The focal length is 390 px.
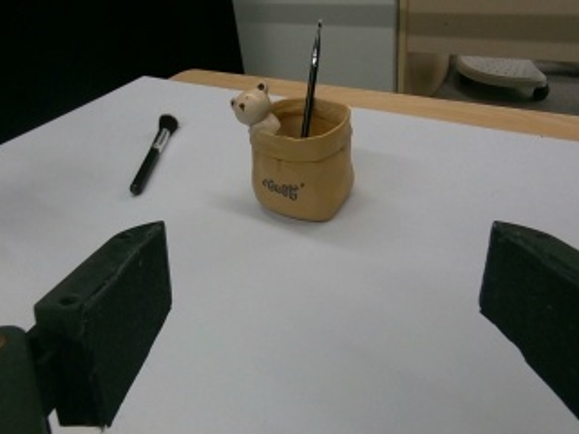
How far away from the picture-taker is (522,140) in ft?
1.209

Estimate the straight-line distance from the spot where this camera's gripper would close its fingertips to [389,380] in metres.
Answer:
0.133

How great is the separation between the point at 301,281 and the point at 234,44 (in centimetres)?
161.6

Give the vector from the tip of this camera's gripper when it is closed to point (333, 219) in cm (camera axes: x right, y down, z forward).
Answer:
(2.7, -0.4, 20.4)

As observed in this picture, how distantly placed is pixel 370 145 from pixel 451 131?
0.276ft

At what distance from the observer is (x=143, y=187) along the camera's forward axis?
1.291 feet

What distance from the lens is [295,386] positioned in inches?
8.39

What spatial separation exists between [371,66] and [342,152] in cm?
136.3

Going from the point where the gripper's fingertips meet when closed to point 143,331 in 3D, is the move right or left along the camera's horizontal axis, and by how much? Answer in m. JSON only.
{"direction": "left", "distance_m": 0.039}

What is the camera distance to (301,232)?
1.017ft

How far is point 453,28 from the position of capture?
4.346 ft

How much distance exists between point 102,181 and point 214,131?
0.139 m

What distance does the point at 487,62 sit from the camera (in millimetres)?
1759

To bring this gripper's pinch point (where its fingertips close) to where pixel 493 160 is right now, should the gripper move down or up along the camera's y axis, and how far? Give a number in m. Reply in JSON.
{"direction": "up", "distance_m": 0.057}

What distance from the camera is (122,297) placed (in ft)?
0.242

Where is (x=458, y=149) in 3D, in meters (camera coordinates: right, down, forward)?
(0.160, -0.064, 0.371)

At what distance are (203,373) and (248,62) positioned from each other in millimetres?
1753

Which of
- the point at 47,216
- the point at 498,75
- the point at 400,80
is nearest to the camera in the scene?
the point at 47,216

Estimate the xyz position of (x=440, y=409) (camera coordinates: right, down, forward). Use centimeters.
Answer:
(7.5, 9.5, 19.3)

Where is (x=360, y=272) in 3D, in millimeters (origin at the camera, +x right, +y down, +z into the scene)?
(49, 38, 270)

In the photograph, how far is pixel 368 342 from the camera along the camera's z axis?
22.8 centimetres

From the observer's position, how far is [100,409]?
2.64 inches

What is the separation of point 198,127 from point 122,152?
94mm

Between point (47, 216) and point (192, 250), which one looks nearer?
point (192, 250)

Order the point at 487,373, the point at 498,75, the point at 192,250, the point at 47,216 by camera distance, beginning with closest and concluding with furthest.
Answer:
the point at 487,373, the point at 192,250, the point at 47,216, the point at 498,75

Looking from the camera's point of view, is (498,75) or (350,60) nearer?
(350,60)

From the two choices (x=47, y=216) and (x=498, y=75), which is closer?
(x=47, y=216)
